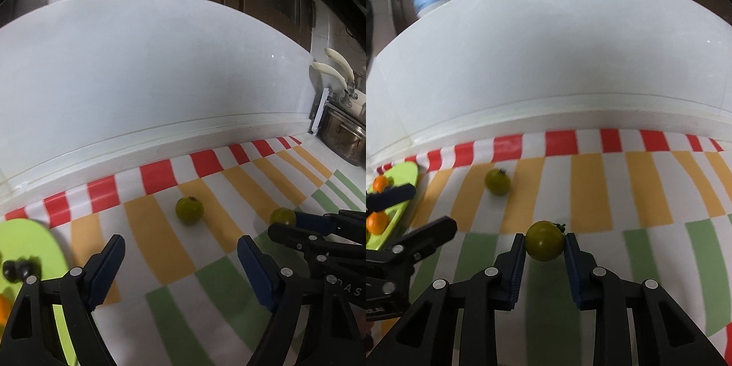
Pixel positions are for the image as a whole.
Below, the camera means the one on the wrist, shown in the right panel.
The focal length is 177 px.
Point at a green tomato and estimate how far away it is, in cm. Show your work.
Location: (544, 244)
Edge pixels: (524, 240), (565, 241)
Apparent span = √((565 - 524)² + (241 - 240)²) = 41 px
Actual span ≈ 2.5 cm
Depth = focal length × actual span / apparent span = 177 × 2.5 / 41 = 10.8 cm
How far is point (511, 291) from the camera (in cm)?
6.6
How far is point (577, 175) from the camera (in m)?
0.190
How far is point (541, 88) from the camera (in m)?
0.202
